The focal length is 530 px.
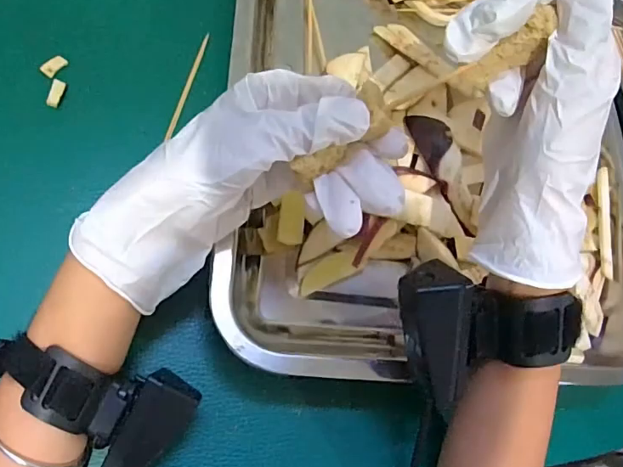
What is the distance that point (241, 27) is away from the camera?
32.9 centimetres

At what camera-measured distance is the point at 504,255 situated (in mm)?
234

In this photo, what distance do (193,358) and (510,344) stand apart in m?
0.182

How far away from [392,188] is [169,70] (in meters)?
0.204

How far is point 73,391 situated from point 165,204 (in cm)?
9.9

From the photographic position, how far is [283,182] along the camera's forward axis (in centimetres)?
28.2

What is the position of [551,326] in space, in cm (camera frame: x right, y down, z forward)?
(11.7, 4.2, 23.1)

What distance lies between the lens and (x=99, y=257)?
23.2cm

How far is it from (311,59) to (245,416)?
26.0cm

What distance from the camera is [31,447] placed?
212 mm

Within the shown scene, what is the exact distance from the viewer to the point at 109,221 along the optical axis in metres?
0.230

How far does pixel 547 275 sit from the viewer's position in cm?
22.6

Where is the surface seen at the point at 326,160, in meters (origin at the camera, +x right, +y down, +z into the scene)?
(0.008, -0.035, 0.248)

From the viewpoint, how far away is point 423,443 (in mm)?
299

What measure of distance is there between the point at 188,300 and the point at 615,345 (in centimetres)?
33.3

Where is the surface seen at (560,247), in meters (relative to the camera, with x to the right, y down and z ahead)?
(0.115, 0.004, 0.222)

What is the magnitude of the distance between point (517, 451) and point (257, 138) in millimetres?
215

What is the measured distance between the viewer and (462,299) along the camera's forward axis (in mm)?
244
